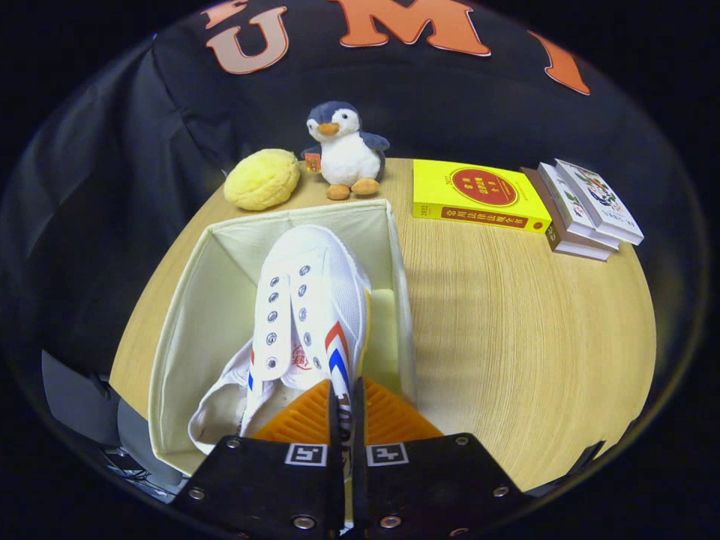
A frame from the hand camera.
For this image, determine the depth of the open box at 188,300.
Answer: 180 millimeters
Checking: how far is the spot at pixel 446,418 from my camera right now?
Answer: 219 millimeters
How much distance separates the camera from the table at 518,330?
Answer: 274 millimeters
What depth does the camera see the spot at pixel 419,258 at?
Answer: 366 millimeters
